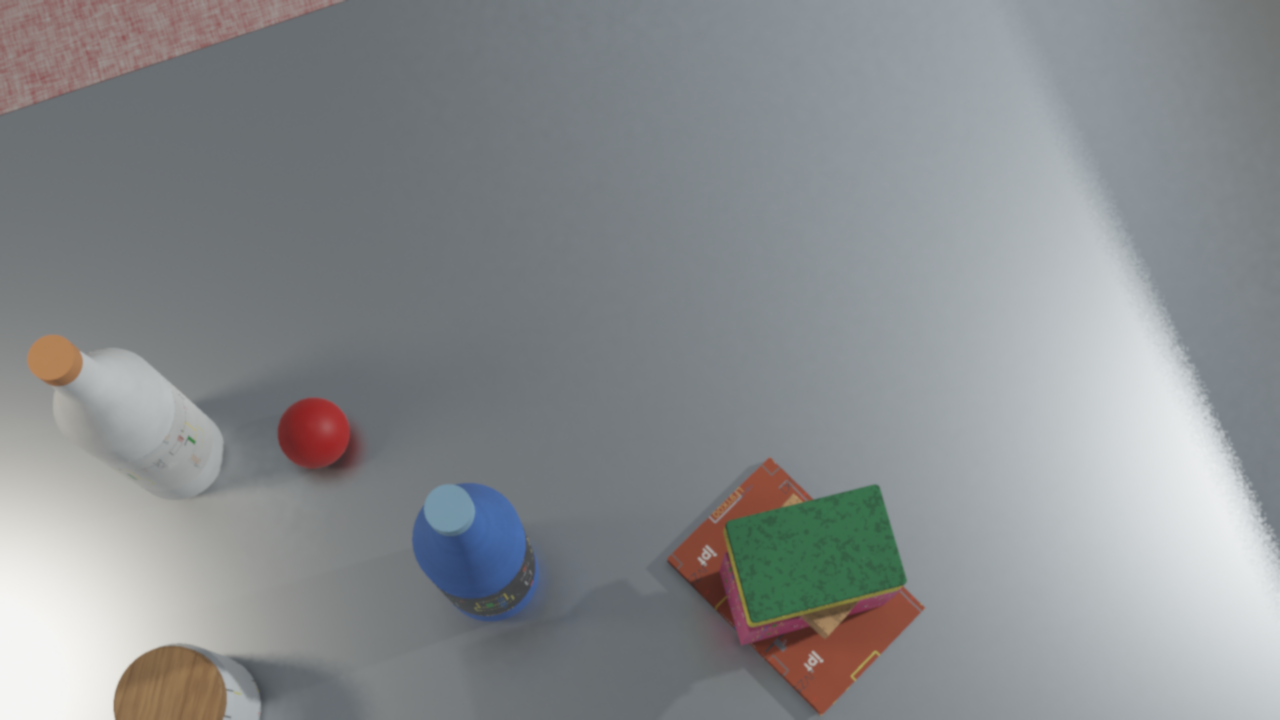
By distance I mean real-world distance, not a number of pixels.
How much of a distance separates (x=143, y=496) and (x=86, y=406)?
23.7cm

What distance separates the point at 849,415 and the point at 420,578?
1.216 ft

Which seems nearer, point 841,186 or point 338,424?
point 338,424

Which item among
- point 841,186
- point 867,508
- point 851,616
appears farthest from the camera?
point 841,186

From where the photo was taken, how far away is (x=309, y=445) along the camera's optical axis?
51.46 inches

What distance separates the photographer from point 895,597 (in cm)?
131.1

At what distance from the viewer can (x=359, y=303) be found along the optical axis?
139.2 centimetres

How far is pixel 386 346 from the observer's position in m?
1.382

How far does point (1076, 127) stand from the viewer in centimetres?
143.1

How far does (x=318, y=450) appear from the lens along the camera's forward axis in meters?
1.310

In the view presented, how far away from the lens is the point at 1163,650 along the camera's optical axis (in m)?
1.316

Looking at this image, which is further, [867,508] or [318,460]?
[318,460]

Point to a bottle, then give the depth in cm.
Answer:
(129, 417), 115.5 cm

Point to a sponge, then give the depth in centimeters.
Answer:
[814,555], 116.5 centimeters

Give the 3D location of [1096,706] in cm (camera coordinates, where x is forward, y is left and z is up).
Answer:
(130.5, -35.6, -27.0)

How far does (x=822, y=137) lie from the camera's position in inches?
56.27

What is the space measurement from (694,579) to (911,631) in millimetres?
177

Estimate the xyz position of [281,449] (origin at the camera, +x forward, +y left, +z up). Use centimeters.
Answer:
(132.6, 28.4, -7.1)

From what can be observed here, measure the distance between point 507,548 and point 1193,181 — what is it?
2.251 feet
